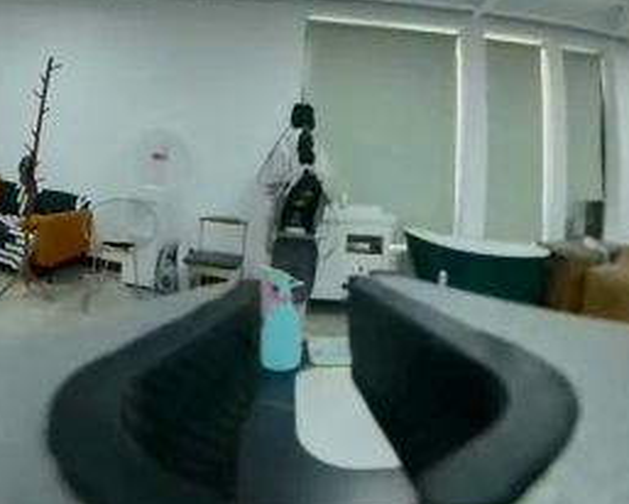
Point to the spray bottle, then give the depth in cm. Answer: (280, 324), 73 cm
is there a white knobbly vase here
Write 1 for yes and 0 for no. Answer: 0
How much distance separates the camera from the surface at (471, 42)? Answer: That's 301 cm.
